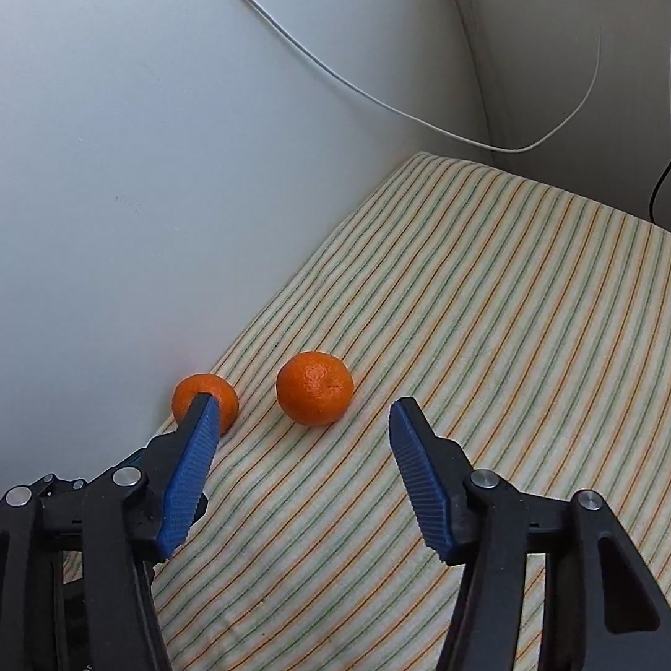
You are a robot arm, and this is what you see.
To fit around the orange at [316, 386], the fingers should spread 3.6 cm.
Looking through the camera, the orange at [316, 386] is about 17.0 cm away.
